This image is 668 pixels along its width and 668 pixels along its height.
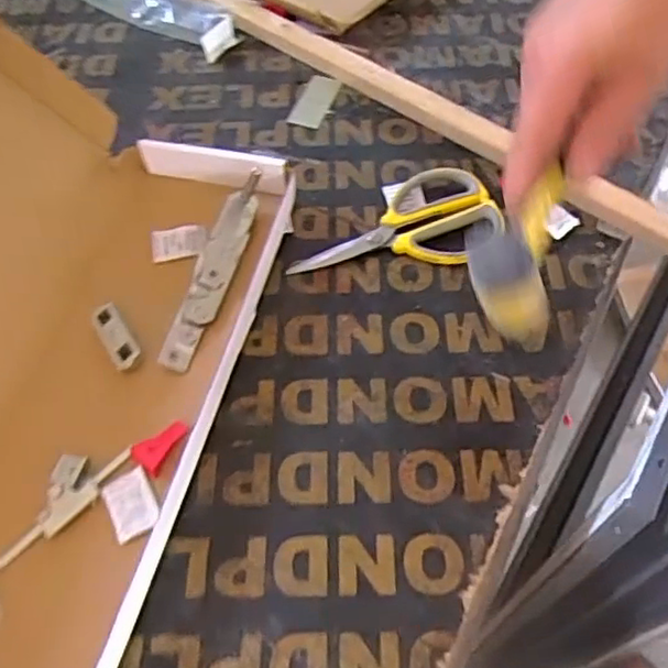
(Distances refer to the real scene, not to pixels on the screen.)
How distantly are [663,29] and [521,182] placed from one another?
0.290ft

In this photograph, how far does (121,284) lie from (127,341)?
2.45 inches

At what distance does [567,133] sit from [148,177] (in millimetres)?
365

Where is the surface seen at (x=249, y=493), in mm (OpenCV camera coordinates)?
(-52, 98, 438)

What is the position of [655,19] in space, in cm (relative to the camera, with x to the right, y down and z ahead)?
(14.0, -13.7, 29.7)

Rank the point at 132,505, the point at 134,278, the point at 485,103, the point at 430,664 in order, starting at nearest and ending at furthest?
the point at 430,664 < the point at 132,505 < the point at 134,278 < the point at 485,103

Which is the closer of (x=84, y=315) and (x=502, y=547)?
(x=502, y=547)

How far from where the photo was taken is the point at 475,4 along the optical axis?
2.349 ft

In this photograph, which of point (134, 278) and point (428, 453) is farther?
point (134, 278)

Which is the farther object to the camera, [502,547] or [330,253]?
[330,253]

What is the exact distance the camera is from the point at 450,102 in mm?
608

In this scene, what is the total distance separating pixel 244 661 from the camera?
38.9 centimetres

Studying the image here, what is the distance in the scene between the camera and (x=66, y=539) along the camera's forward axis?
16.54 inches

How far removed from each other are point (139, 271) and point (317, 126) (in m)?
0.21

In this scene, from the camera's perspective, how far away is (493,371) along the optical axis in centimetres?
48.0

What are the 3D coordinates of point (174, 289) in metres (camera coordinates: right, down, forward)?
(-0.122, -0.034, 0.537)

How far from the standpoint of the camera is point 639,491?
1.237 ft

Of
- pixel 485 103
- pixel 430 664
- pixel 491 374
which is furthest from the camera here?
pixel 485 103

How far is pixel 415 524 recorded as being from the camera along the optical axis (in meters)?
0.42

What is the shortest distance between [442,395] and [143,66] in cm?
45.5

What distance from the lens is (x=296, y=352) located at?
0.49 metres

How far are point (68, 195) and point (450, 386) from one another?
315 mm

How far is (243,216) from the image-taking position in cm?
53.2
